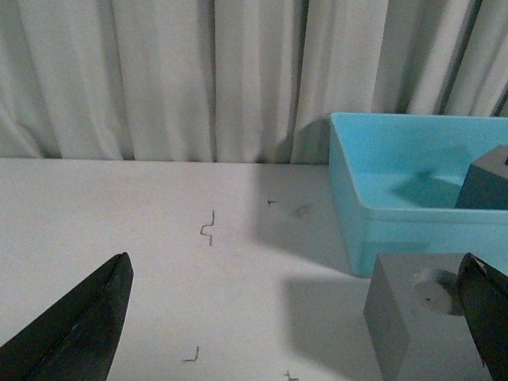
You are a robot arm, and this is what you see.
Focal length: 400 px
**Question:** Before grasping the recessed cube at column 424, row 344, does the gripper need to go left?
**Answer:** no

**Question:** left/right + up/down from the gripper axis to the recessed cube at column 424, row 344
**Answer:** The sideways and vertical offset from the gripper's axis to the recessed cube at column 424, row 344 is 11.8 centimetres to the right and 18.3 centimetres down.

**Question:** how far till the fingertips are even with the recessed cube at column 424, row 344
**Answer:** In the gripper's forward direction, the gap from the tips to the recessed cube at column 424, row 344 measures 11.2 centimetres.

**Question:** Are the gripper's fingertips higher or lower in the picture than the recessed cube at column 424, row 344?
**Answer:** In the picture, the gripper's fingertips appear higher than the recessed cube at column 424, row 344.

